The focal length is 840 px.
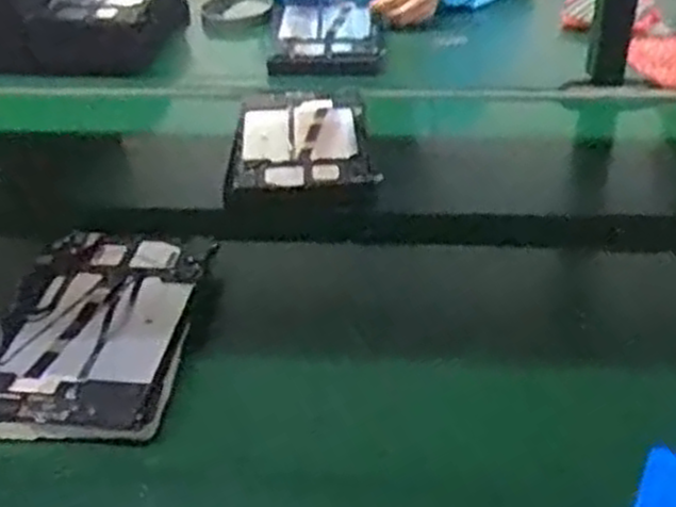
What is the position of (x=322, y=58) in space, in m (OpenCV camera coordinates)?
(-0.022, -0.264, 1.139)

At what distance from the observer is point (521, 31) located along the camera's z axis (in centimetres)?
129.3

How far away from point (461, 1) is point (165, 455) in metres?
0.926

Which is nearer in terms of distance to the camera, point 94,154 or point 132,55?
point 94,154

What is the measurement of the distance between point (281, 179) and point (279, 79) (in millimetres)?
269

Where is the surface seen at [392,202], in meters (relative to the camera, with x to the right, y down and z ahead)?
(0.056, -0.052, 0.875)

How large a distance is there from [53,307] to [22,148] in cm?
39.0

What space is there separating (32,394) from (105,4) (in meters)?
0.752

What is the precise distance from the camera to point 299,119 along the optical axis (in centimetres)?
103.8

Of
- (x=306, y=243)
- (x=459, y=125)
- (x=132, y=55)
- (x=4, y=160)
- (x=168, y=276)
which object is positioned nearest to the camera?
(x=168, y=276)

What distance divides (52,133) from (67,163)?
0.078m

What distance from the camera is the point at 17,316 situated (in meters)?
0.713

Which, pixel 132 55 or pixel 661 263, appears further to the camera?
pixel 132 55

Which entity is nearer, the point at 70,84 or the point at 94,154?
the point at 94,154

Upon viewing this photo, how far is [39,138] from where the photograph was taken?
1.060m

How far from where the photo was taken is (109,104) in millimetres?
1144

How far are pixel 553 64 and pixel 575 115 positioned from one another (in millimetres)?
241

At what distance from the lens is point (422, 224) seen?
84.6 cm

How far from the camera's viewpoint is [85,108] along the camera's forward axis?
1.135 m

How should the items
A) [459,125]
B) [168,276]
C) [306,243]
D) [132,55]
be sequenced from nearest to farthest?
1. [168,276]
2. [306,243]
3. [459,125]
4. [132,55]

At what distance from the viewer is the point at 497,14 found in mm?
1309

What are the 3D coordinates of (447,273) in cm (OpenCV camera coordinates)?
(10.3, 1.8, 79.6)

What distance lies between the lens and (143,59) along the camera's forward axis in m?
1.262
